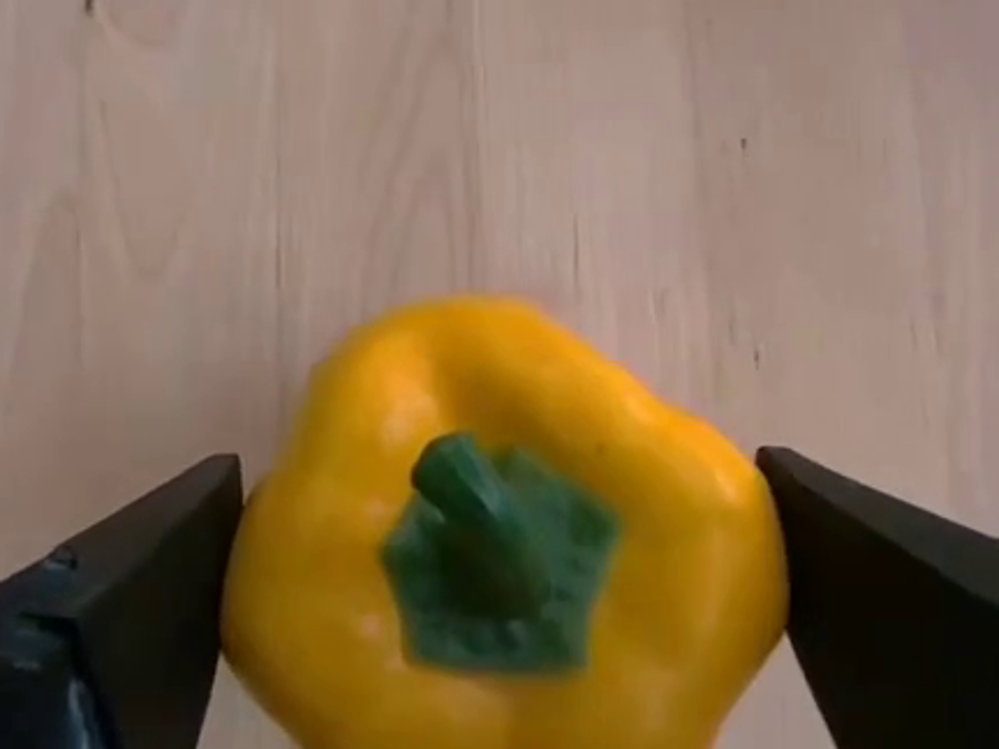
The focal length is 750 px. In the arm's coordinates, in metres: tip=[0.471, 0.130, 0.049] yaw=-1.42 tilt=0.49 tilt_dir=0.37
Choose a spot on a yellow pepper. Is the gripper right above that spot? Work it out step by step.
Yellow pepper: pixel (505, 611)
Spot straight below the gripper: (493, 499)
Gap right in the image: about 0.001 m
Gap up in the image: about -0.010 m
Image right, in the arm's axes = (cos(yaw), sin(yaw)) = (cos(-1.42), sin(-1.42)) = (0.150, -0.989)
Image up, in the arm's axes = (-sin(yaw), cos(yaw)) = (0.989, 0.150)
Move = gap right * image right + gap up * image up = 0.001 * (0.150, -0.989) + (-0.010) * (0.989, 0.150) = (-0.010, -0.002) m
Goal = tip + move = (0.471, 0.130) + (-0.010, -0.002) = (0.461, 0.128) m
Length of the move = sqrt((-0.010)^2 + (-0.002)^2) = 0.010 m
Lined up (within 0.02 m)? 0.010 < 0.02, so yes
